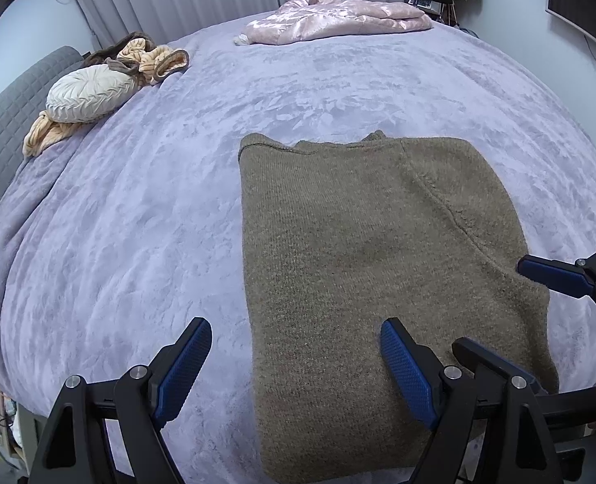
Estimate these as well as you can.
### Is the olive-brown knitted sweater at <359, 284> in front of the bed at <121, 235>, as seen from the camera?
yep

### If I'm looking through this camera, how far away is pixel <283, 113>?
I'd say 32.3 centimetres.

### Of pixel <201, 128> and pixel <218, 270>, which has the smaller depth?
Pixel <218, 270>, I think.

### Tell me how far it is between pixel <312, 45> and the olive-brown knitted sweater at <359, 284>.
I'd say 60.8 centimetres.

### Checking: how far is pixel <312, 45> from my camera right now?
Looks like 48.4 centimetres.

